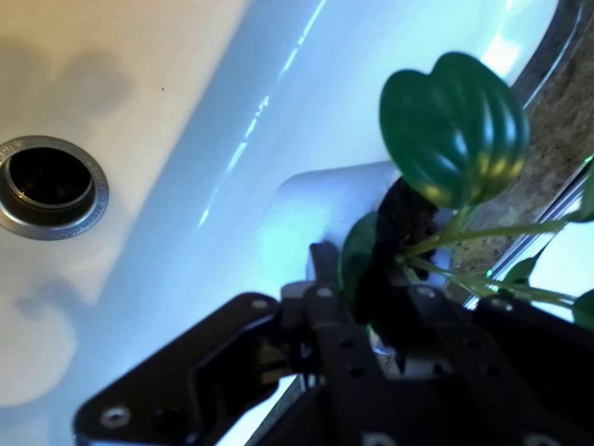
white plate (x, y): No white plate in this image.
pixel of the white pot: column 310, row 199
point-to-point distance the spot at column 505, row 406–the leaf at column 357, row 248: 8.2 cm.
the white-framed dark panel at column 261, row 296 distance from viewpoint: Not in this picture.
the drain camera depth: 43.0 cm.
extra camera distance the spot at column 200, row 313 compared to the spot at column 187, row 18: 15.1 cm.
